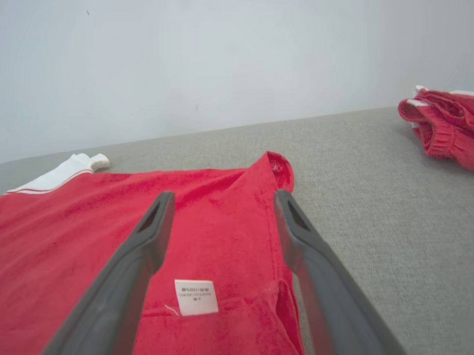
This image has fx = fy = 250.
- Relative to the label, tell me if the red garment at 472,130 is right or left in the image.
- right
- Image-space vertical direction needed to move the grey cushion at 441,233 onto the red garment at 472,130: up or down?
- up
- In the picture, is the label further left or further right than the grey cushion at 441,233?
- left
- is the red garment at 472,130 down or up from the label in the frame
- up
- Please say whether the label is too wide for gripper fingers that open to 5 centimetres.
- no
